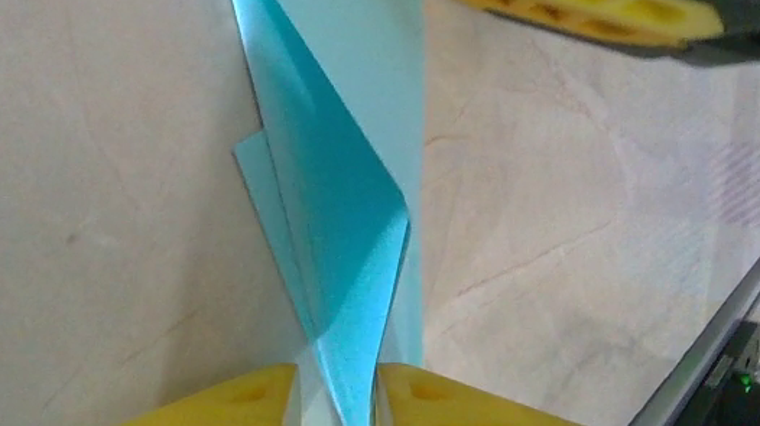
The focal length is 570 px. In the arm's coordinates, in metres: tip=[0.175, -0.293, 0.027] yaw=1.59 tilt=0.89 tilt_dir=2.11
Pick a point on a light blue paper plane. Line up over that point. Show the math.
Light blue paper plane: at (330, 19)
Where the gripper would land: (289, 375)
Gap right in the picture ≈ 0.008 m
Gap up in the picture ≈ 0.063 m
Picture right, in the arm's axes = (cos(yaw), sin(yaw)) = (cos(1.59), sin(1.59)) = (-0.019, 1.000)
Picture up, in the arm's axes = (-sin(yaw), cos(yaw)) = (-1.000, -0.019)
Move = gap right × picture right + gap up × picture up = 0.008 × (-0.019, 1.000) + 0.063 × (-1.000, -0.019) = (-0.063, 0.007) m
Goal = tip + move = (0.175, -0.293) + (-0.063, 0.007) = (0.112, -0.286) m
Distance to move = √((-0.063)² + 0.007²) = 0.063 m
Lined up before moving (within 0.02 m)? 0.063 ≥ 0.02, so no
